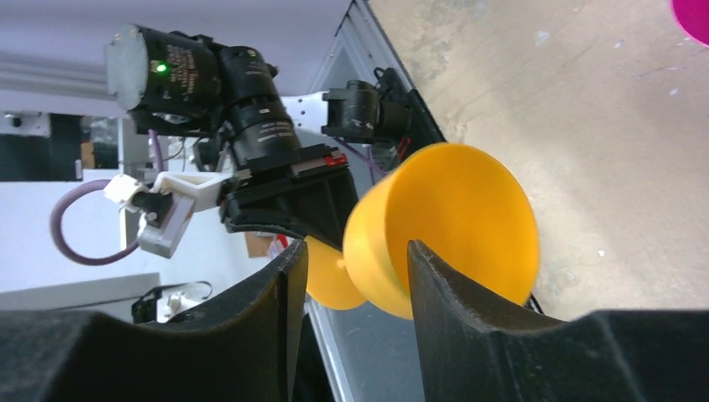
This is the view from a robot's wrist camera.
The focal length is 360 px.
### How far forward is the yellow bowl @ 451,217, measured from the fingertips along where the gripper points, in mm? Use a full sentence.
Depth-wise, along the approach, the yellow bowl @ 451,217 lies in front of the fingers by 32 millimeters.

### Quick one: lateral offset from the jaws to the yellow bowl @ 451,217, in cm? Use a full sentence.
The left/right gap between the gripper fingers and the yellow bowl @ 451,217 measures 4.9 centimeters to the right.

